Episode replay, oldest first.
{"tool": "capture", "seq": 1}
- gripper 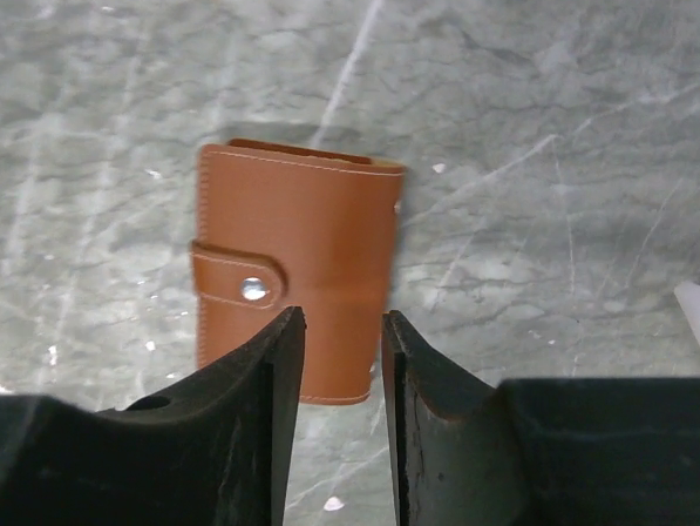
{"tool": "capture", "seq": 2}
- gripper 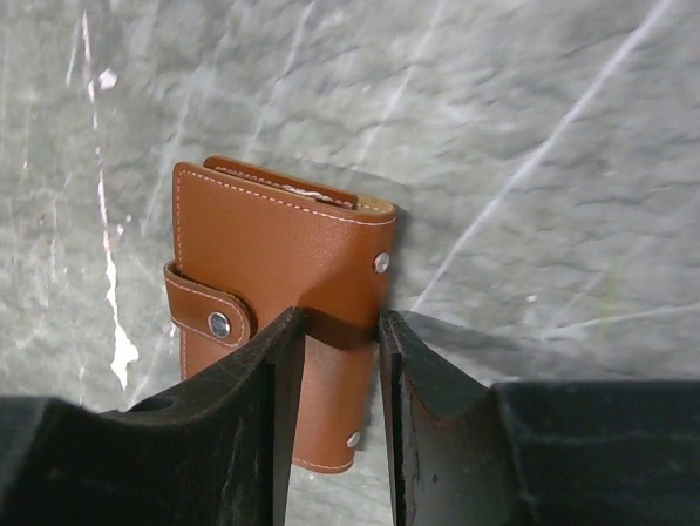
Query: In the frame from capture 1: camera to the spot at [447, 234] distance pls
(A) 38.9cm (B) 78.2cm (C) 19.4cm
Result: (C) 19.4cm
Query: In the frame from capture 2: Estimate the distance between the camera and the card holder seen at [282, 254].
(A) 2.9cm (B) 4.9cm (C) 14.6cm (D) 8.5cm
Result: (C) 14.6cm
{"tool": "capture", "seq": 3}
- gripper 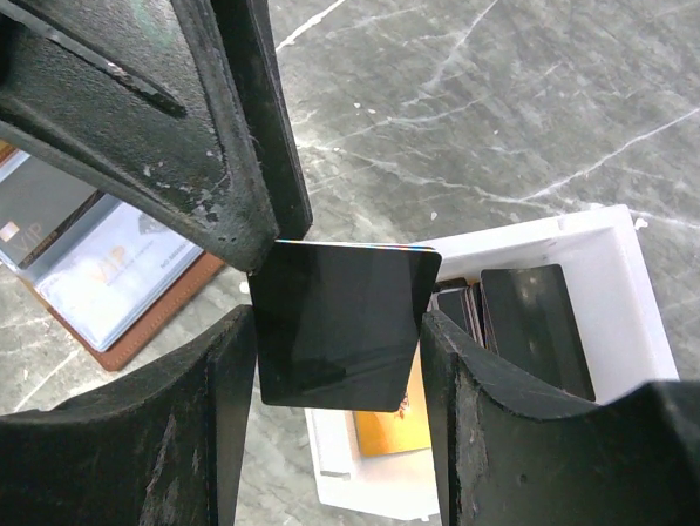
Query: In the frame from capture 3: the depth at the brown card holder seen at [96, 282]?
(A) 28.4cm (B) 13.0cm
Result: (A) 28.4cm
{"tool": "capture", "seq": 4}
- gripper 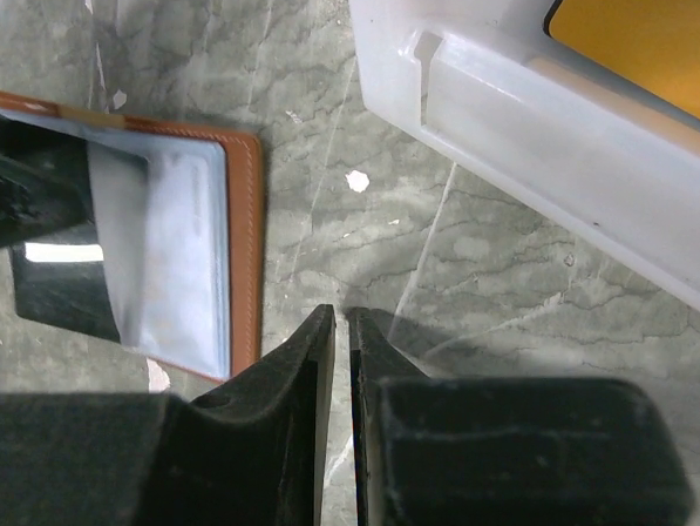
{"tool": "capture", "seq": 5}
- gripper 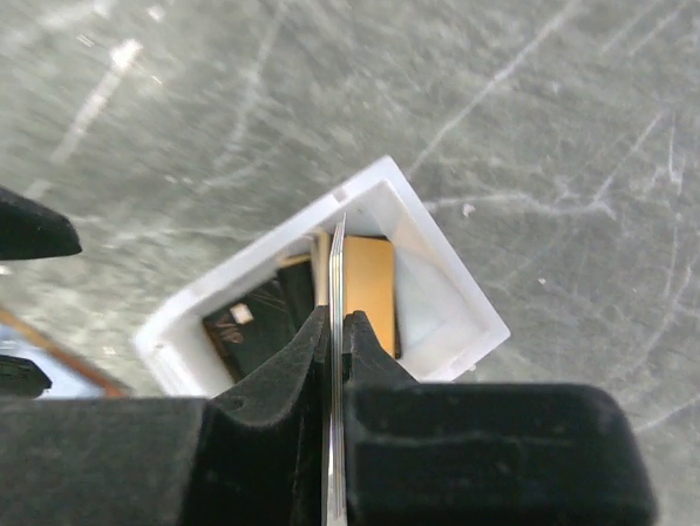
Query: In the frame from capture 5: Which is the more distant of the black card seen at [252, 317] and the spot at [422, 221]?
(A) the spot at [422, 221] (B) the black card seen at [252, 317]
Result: (B) the black card seen at [252, 317]
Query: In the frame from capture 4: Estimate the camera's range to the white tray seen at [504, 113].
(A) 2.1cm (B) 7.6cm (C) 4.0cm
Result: (B) 7.6cm
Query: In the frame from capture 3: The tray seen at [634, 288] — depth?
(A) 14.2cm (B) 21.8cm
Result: (B) 21.8cm
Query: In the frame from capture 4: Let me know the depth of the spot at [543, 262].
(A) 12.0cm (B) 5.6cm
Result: (A) 12.0cm
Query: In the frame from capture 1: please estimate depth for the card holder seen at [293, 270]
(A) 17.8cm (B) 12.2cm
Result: (A) 17.8cm
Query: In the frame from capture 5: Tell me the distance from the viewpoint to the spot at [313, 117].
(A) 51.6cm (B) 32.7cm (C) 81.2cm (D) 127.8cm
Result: (B) 32.7cm
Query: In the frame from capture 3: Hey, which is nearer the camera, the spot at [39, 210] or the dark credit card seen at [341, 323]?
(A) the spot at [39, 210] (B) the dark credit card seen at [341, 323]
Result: (B) the dark credit card seen at [341, 323]
